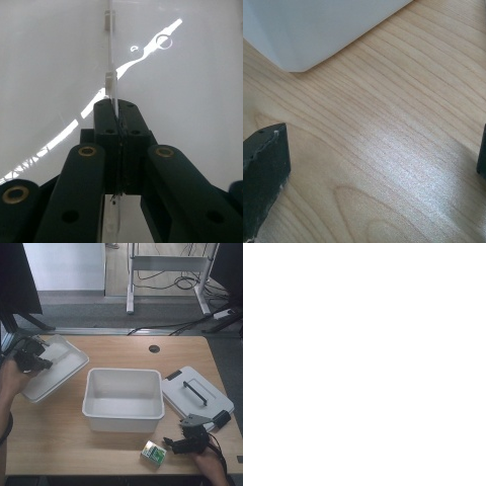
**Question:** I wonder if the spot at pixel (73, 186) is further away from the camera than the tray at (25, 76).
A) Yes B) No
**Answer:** B

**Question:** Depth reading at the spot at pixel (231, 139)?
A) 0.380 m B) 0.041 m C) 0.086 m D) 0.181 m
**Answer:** D

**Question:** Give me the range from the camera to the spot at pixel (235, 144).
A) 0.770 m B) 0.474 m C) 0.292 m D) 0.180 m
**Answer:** D

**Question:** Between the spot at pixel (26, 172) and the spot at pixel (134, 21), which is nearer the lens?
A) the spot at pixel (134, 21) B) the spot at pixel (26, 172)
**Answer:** B

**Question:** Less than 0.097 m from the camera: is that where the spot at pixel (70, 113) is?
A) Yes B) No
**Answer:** B

